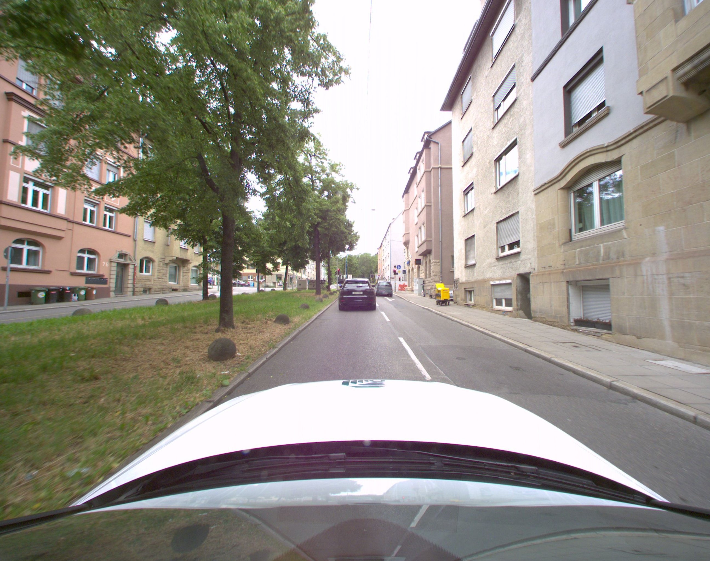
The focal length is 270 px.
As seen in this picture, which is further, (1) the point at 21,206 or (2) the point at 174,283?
(2) the point at 174,283

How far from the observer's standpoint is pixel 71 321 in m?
7.04

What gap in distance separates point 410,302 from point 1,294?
77.1 feet

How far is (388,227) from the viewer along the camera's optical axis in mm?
60559

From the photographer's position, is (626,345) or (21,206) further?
(21,206)

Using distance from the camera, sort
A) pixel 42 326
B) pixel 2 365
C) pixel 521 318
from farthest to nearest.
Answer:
pixel 521 318
pixel 42 326
pixel 2 365

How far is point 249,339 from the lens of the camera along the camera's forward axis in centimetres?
627

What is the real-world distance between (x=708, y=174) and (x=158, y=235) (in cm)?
3157

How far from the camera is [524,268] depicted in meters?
10.5

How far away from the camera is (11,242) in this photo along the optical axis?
553 inches

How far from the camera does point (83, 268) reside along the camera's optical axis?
1802 cm

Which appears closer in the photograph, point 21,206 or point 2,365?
point 2,365

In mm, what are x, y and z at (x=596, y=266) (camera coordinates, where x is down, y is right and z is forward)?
(-330, 6449, 7256)

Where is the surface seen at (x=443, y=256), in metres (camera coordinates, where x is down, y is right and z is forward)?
(-1.94, 7.36, 23.48)

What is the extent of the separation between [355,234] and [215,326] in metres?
24.3

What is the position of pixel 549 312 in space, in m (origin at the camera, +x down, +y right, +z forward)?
(1.13, 6.45, 9.07)

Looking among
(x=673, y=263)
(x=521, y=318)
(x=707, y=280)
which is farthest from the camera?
(x=521, y=318)

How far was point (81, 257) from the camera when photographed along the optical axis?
19.8 meters

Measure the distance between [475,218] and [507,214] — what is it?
10.8ft

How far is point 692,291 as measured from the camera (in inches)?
202

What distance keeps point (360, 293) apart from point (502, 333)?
271 inches

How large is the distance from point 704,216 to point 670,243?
721mm

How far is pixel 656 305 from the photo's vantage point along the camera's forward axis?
5765 millimetres
